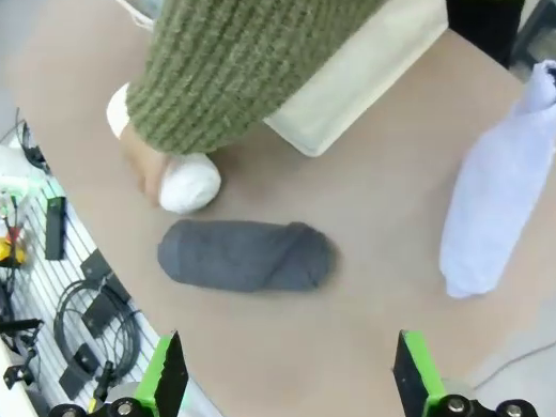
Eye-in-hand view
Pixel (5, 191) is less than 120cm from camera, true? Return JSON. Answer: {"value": true}
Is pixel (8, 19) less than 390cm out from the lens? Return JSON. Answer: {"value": true}
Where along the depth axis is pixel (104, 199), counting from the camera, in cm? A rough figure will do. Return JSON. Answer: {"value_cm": 60}
